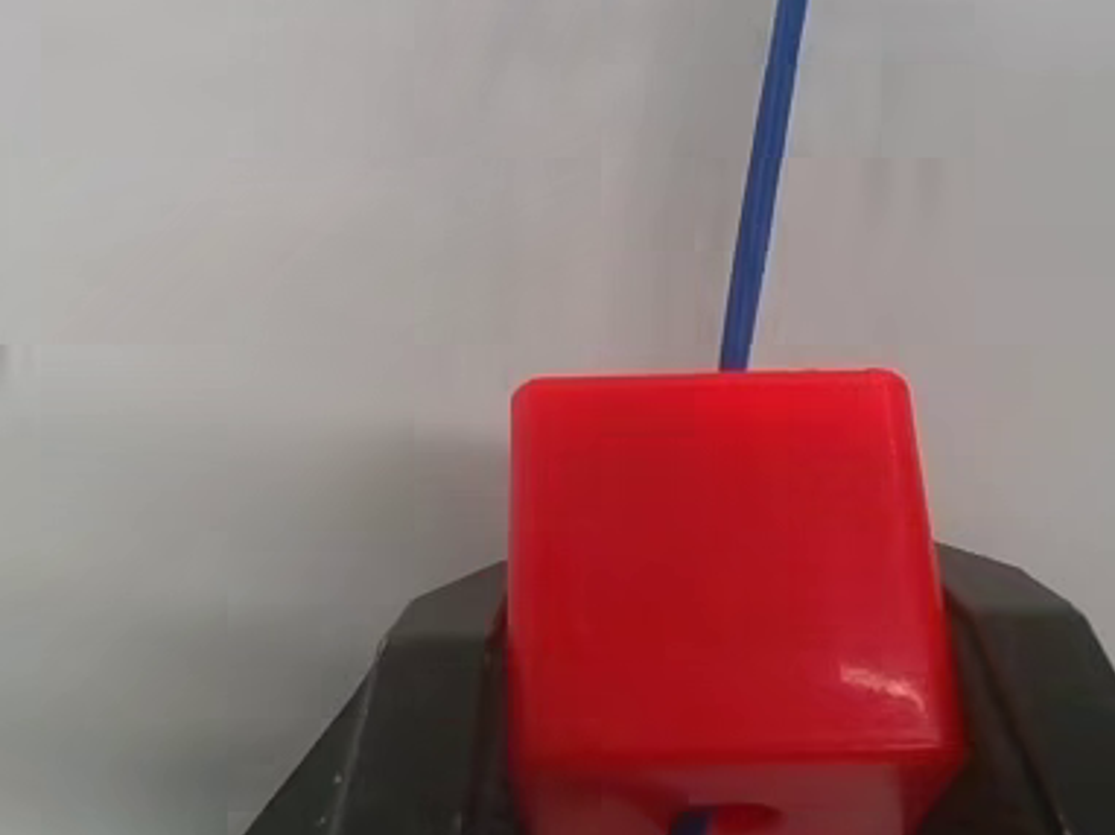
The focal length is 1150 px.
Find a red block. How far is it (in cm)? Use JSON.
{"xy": [728, 614], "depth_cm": 7.5}
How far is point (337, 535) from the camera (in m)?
0.108
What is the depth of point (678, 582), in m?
0.076
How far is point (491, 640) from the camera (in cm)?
7.6
